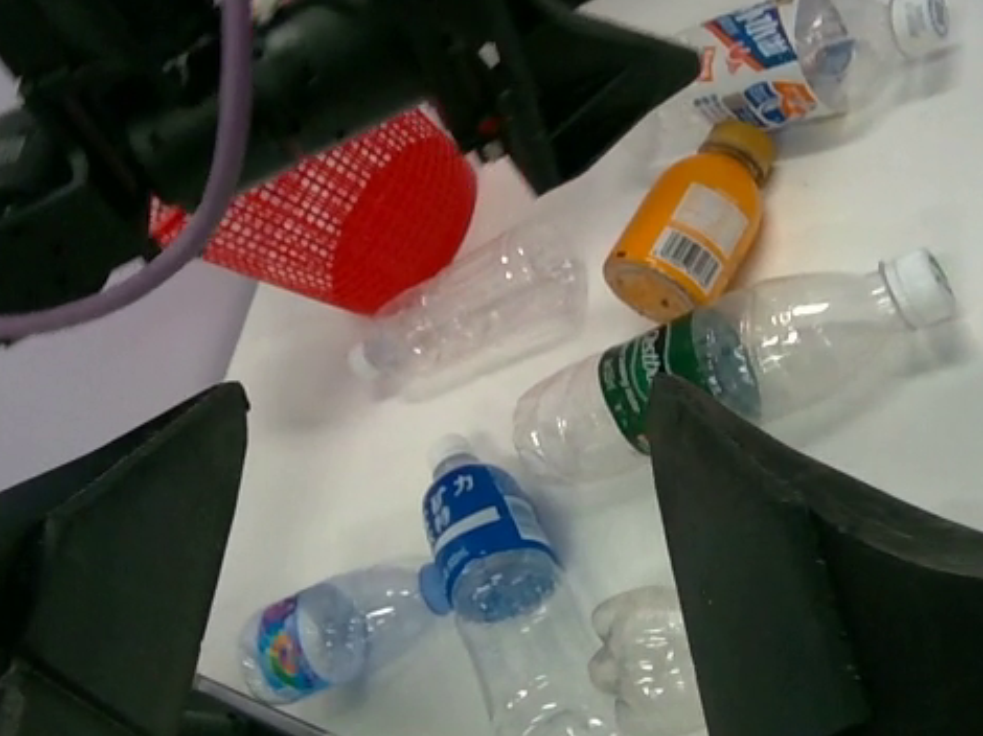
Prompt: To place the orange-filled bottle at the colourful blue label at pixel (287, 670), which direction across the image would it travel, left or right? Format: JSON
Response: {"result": "left"}

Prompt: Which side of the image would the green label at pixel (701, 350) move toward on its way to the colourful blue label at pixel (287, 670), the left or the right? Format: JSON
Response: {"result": "left"}

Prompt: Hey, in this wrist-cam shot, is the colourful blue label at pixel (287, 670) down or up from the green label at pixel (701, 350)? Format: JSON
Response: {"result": "down"}

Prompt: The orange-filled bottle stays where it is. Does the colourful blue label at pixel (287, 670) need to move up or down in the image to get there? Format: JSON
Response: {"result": "up"}

